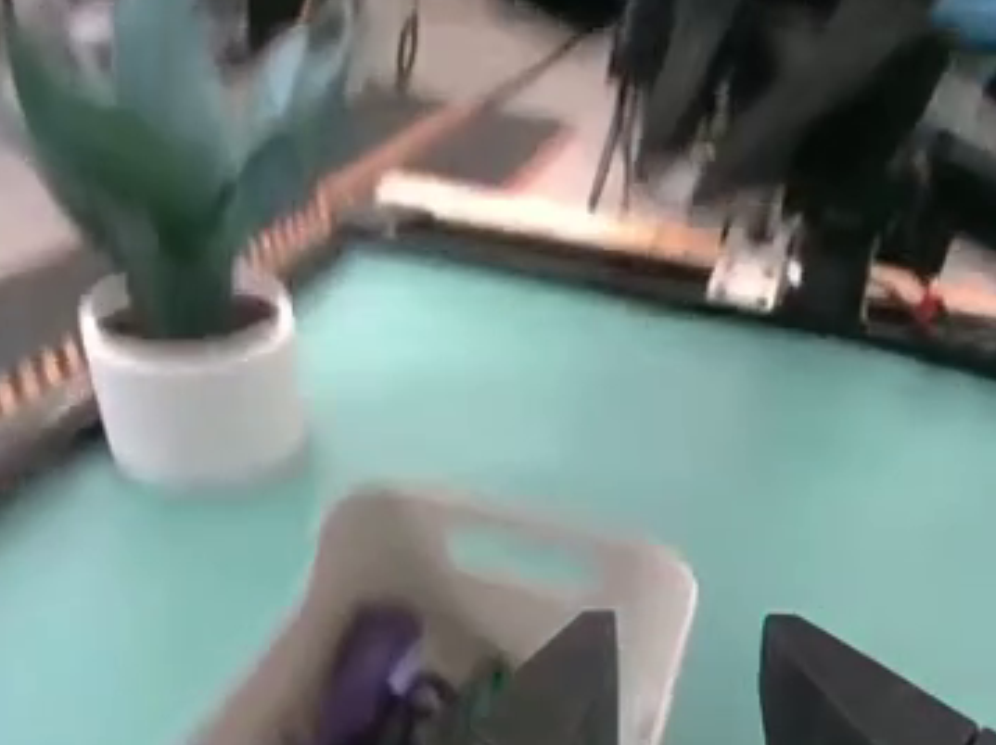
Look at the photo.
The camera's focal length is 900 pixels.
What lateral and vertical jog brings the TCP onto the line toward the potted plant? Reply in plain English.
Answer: Needs 207 mm to the left and 55 mm up to point at the potted plant.
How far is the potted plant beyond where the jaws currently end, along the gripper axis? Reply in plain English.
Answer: About 328 mm, forward only.
